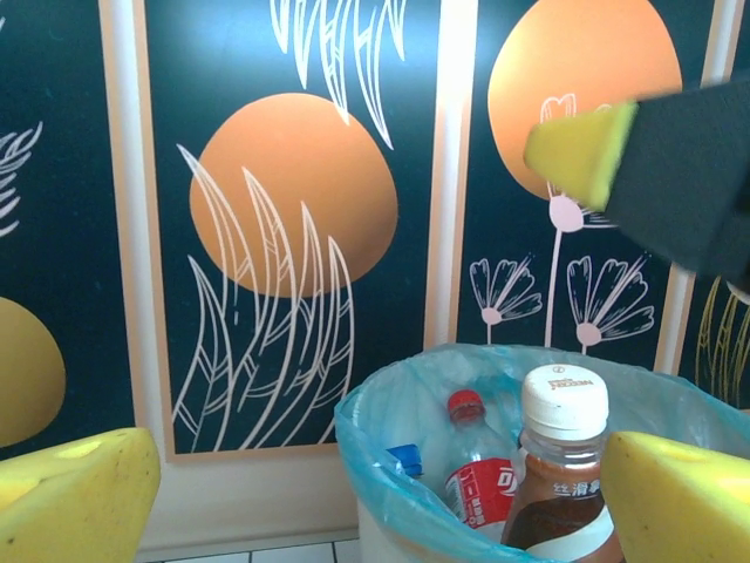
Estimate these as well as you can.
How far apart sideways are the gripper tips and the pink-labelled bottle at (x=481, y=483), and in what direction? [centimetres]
7.3 cm right
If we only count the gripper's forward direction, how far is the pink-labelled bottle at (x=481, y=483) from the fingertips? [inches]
around 6.2 in
